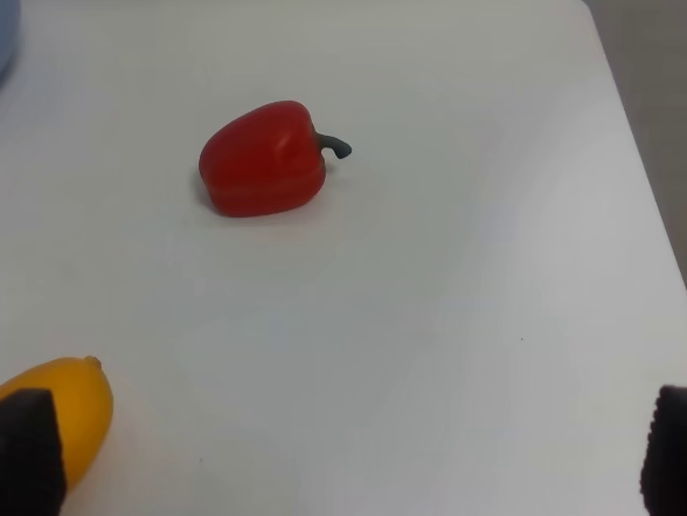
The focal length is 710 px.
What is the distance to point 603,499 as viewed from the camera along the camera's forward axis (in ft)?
1.243

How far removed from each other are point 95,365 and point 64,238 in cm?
14.5

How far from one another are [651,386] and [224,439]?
0.249 meters

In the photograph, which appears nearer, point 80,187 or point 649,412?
point 649,412

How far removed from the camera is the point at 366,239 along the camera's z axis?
1.625ft

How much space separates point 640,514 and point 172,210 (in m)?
0.356

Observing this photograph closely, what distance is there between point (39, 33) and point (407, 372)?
47.9 cm

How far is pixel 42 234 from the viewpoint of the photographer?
504mm

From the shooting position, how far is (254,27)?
658mm

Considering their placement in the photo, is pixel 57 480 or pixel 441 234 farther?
pixel 441 234

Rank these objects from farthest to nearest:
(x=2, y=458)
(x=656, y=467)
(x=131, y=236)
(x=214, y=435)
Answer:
(x=131, y=236) > (x=214, y=435) > (x=656, y=467) > (x=2, y=458)

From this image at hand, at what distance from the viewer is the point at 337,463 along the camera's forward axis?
0.393m

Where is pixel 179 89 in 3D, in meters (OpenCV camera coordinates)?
(-0.138, -0.142, 0.604)

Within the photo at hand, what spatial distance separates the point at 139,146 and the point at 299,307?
203mm

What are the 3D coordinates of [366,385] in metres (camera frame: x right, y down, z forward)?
(0.014, 0.076, 0.424)

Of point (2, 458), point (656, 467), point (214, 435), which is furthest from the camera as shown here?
point (214, 435)

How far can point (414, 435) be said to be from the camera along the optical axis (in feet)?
1.321

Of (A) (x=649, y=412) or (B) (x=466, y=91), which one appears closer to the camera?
(A) (x=649, y=412)

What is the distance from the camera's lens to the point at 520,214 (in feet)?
1.660

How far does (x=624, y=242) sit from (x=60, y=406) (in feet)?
1.202

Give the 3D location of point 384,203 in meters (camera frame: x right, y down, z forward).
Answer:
(0.030, -0.040, 0.516)

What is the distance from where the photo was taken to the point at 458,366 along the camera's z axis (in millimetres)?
430

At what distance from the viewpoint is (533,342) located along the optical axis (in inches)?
17.30
